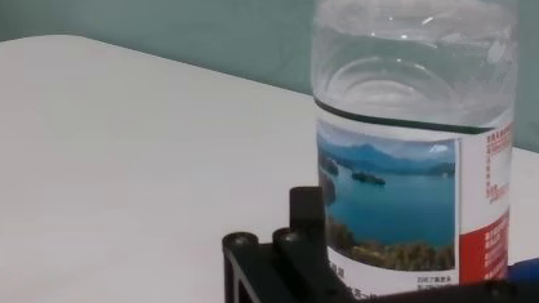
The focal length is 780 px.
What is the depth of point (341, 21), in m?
0.229
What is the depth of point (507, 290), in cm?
12.2
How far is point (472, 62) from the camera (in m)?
0.221
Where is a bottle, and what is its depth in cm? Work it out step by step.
Location: (417, 40)
Opposite edges: (313, 34), (516, 34)
Size in the image = 516 - 313 = 203 px
Physical size: about 6.0 cm
Distance from the camera = focal length * physical size / size in the image = 780 * 6.0 / 203 = 23.1 cm
